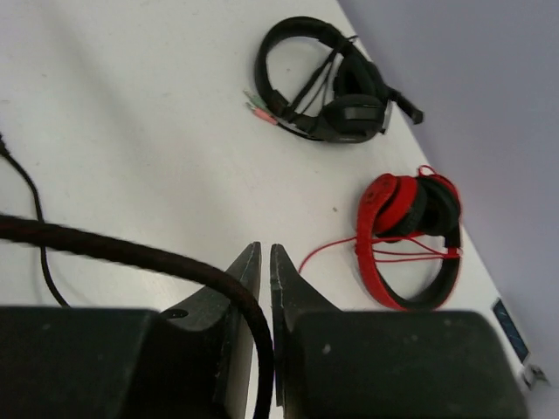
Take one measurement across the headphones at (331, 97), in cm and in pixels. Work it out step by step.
Physical size ≈ 19.1 cm
Opposite edges: (271, 29), (368, 139)
Size in pixels = √((368 − 271)² + (139 − 29)²) = 147 px
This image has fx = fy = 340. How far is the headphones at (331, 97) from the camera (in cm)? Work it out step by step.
Distance from the camera = focal length × physical size / size in pixels = 340 × 19.1 / 147 = 44.2 cm
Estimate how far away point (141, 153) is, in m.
0.365
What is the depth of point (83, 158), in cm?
33.8
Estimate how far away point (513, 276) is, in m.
0.541
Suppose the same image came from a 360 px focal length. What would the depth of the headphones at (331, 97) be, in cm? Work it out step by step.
Distance from the camera = focal length × physical size / size in pixels = 360 × 19.1 / 147 = 46.8 cm
